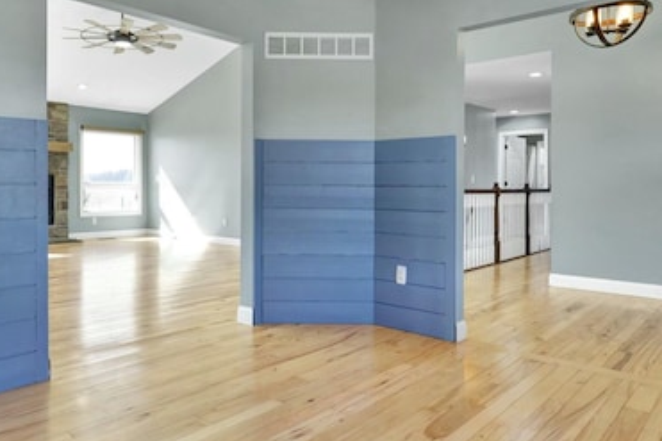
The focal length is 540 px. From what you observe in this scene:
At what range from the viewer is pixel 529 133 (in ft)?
38.2

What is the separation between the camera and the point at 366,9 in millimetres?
4199

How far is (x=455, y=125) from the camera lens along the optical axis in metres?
3.89

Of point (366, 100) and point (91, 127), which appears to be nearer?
point (366, 100)

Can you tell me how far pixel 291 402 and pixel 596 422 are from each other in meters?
1.42

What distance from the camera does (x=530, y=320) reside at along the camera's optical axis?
182 inches

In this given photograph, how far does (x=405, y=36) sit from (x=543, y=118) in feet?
27.1

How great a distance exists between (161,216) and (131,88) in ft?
9.40

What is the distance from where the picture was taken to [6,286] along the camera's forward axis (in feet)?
8.73

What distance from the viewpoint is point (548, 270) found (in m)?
7.10

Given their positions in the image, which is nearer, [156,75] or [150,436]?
[150,436]

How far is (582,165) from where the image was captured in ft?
19.5

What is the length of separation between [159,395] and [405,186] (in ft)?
7.51

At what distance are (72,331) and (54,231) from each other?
6.77 metres

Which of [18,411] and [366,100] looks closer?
[18,411]

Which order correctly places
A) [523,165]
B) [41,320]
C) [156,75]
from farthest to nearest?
1. [523,165]
2. [156,75]
3. [41,320]

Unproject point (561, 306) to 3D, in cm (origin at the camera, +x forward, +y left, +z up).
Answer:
(518, -202, -74)

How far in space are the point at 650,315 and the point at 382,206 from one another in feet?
8.27

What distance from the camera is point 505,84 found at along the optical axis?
820cm

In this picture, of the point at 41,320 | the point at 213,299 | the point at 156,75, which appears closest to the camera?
the point at 41,320

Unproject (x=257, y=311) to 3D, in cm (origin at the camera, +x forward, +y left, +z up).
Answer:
(422, 59, -70)

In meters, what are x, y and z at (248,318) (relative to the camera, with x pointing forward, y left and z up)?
(4.20, 0.66, -0.76)

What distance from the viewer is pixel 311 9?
163 inches
